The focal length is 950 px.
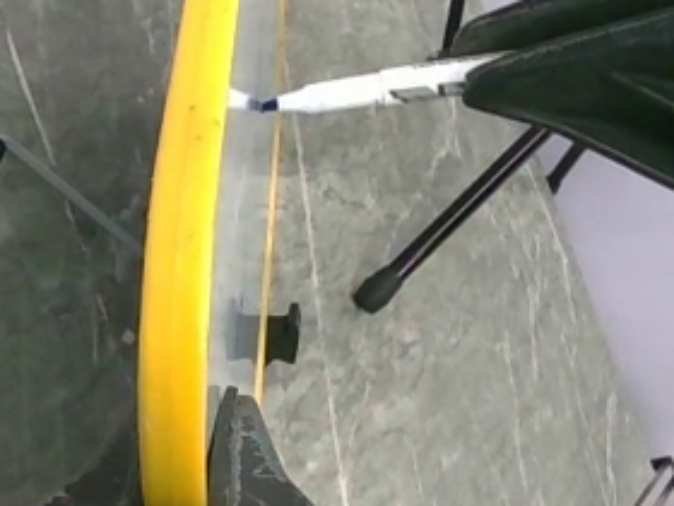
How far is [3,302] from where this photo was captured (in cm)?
33.5

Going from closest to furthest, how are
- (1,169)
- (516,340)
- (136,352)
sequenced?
(1,169)
(136,352)
(516,340)

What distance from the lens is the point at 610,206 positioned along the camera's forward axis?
35.76 inches

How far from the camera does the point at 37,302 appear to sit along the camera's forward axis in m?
0.35

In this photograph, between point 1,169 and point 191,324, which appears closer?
point 191,324

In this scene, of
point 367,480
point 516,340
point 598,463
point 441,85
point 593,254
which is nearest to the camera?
point 441,85

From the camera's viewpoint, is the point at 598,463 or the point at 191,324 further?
the point at 598,463

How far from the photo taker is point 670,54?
0.817ft

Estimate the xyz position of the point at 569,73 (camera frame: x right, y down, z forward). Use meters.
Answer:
(0.059, -0.046, 0.254)

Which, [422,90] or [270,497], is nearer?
[270,497]

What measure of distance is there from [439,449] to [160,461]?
489 mm

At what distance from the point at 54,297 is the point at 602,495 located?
1.776 ft

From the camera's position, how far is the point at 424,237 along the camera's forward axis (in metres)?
0.55

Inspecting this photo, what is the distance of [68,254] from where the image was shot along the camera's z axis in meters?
0.37

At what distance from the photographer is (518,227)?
0.79 metres

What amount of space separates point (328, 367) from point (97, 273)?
0.16 m

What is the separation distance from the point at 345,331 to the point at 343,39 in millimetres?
218

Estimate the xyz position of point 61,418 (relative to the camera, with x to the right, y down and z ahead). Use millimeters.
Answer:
(-103, 61, 340)

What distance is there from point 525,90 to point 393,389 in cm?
31.1

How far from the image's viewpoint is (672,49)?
24.6cm

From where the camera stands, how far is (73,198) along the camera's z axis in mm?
380

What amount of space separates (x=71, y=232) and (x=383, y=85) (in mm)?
167

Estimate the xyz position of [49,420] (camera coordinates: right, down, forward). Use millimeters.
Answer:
(-105, 61, 334)
